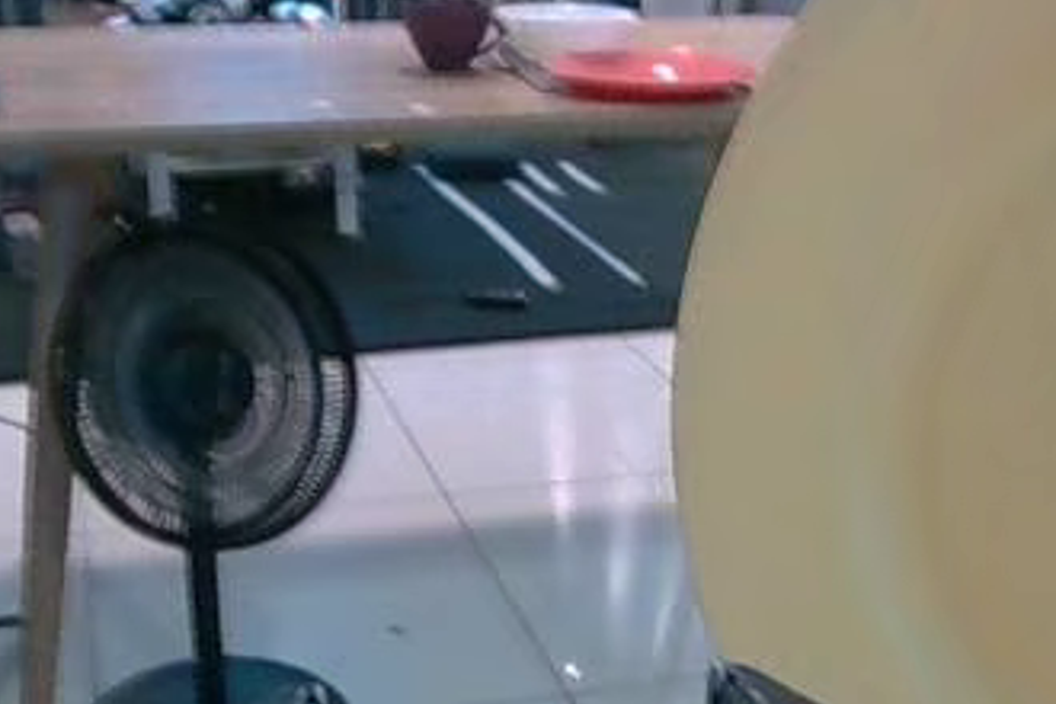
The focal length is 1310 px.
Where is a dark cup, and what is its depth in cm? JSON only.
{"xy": [449, 27], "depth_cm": 122.7}
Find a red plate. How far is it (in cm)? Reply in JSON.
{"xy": [635, 72], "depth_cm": 112.8}
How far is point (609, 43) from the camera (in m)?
1.253
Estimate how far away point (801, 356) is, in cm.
19.7
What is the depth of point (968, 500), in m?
0.185
